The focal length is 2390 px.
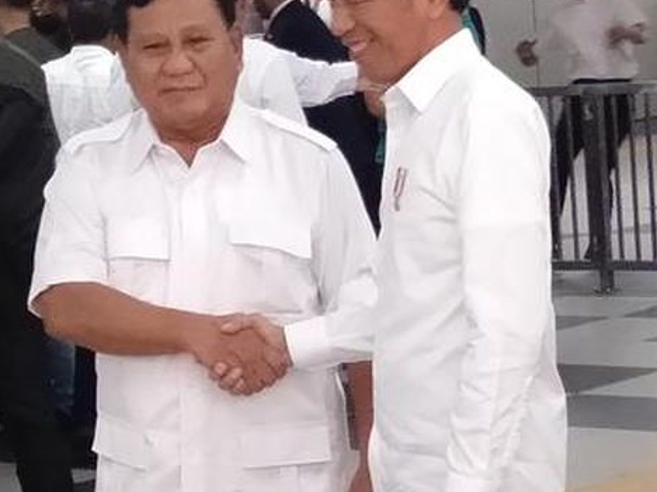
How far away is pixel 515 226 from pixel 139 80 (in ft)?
2.67

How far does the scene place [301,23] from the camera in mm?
9135

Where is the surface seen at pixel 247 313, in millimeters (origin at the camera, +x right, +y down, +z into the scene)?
(-122, 102, 3634)

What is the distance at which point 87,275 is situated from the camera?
12.1 feet

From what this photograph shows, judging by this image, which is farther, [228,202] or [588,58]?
[588,58]

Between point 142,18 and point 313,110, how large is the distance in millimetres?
5691

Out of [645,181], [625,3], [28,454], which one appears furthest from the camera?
[645,181]

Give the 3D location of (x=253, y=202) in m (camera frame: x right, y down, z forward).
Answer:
(-0.11, -0.07, 3.67)

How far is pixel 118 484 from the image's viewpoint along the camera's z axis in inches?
145

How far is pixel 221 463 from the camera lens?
3.60 meters

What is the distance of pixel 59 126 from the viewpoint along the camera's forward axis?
7737 mm

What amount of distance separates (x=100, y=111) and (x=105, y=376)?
3943mm

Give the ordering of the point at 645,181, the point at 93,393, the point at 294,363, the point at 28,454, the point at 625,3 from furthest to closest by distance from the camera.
the point at 645,181, the point at 625,3, the point at 93,393, the point at 28,454, the point at 294,363

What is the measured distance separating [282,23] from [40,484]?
2998 mm

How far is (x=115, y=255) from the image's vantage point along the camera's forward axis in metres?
3.69

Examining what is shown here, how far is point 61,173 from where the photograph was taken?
150 inches

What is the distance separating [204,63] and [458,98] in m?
0.61

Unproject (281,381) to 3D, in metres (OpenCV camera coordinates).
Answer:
(-0.07, 0.21, 3.63)

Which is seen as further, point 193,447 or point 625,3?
point 625,3

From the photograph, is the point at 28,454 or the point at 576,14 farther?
the point at 576,14

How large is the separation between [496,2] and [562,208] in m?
9.22

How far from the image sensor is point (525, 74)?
21.6m

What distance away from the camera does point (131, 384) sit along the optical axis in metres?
3.68
